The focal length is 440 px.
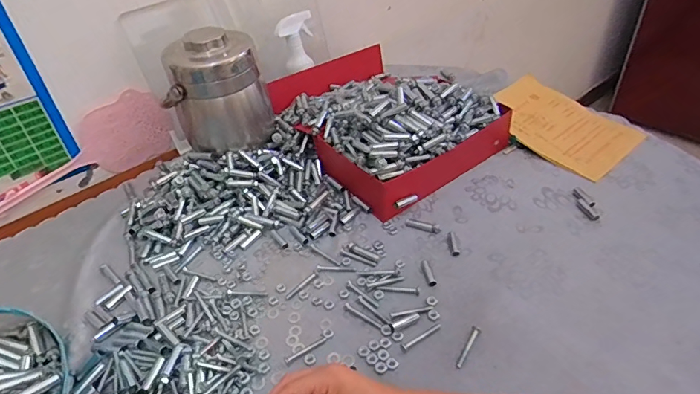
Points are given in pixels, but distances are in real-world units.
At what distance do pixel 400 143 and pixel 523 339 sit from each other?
12.29 inches

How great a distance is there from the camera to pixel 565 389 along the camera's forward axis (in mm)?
477

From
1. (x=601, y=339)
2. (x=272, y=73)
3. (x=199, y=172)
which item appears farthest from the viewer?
(x=272, y=73)

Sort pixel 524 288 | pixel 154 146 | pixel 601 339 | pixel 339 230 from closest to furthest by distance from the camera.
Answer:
1. pixel 601 339
2. pixel 524 288
3. pixel 339 230
4. pixel 154 146

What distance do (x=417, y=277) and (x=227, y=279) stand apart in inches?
10.44

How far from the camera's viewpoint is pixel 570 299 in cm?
55.5

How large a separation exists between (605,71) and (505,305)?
2175 millimetres

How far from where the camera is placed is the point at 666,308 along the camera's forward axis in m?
0.54

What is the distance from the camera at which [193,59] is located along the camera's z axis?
2.285 ft

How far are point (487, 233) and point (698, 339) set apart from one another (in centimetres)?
26.7

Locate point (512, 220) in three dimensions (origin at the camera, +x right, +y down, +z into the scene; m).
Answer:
(0.247, 0.036, 0.665)

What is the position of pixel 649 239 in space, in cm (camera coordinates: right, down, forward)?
(42.1, 6.0, 61.7)

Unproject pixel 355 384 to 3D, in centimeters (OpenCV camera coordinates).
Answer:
(0.5, 17.0, 39.7)

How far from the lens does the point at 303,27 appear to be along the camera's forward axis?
89.4 cm

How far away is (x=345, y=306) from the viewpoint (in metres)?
0.57

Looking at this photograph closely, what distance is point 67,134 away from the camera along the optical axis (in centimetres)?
77.0

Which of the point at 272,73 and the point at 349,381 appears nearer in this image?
the point at 349,381

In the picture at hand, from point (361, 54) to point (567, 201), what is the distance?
53.8 centimetres

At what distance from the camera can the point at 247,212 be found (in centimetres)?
70.9

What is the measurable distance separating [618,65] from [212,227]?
2.27m

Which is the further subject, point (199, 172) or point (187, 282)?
point (199, 172)

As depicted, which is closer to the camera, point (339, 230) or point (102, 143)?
point (339, 230)

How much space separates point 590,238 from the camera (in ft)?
2.05
